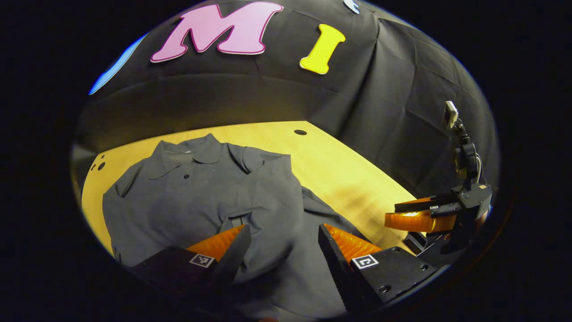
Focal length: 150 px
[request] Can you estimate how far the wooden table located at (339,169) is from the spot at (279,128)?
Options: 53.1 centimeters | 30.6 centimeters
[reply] 30.6 centimeters
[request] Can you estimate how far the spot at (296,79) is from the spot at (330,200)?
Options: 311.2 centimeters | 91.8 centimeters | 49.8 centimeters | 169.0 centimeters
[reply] 49.8 centimeters
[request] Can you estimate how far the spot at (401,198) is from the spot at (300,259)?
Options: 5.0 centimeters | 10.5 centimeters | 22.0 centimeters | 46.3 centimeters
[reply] 46.3 centimeters
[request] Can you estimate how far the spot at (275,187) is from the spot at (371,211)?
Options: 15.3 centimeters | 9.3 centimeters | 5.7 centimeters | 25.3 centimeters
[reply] 25.3 centimeters
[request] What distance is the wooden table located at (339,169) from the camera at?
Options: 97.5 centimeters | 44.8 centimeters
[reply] 44.8 centimeters
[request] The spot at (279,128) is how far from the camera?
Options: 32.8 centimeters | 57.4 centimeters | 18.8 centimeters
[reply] 57.4 centimeters
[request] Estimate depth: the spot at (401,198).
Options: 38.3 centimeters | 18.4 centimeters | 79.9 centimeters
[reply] 38.3 centimeters
